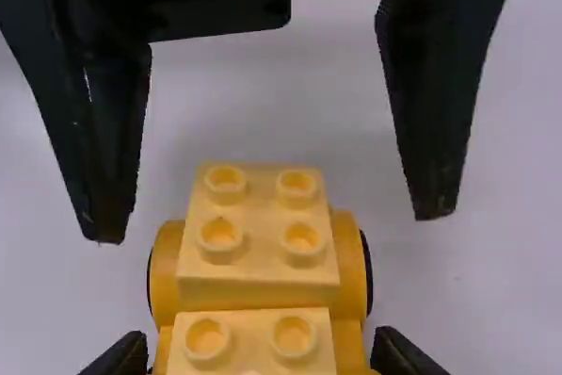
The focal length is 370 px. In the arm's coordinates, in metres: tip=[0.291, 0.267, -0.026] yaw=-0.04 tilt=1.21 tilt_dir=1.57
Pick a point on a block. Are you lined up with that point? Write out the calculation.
Block: pixel (251, 373)
Going straight down, the gripper lands at: (264, 350)
Error right in the image ≈ 0.001 m
Error up in the image ≈ -0.014 m
Image right, in the arm's axes = (cos(yaw), sin(yaw)) = (cos(-0.04), sin(-0.04)) = (0.999, -0.040)
Image up, in the arm's axes = (-sin(yaw), cos(yaw)) = (0.040, 0.999)
Move = error right × image right + error up × image up = 0.001 × (0.999, -0.040) + (-0.014) × (0.040, 0.999) = (0.000, -0.014) m
Goal = tip + move = (0.291, 0.267) + (0.000, -0.014) = (0.291, 0.253) m
Distance to move = √(0.000² + (-0.014)²) = 0.014 m
Lined up (within 0.02 m)? 0.014 < 0.02, so yes
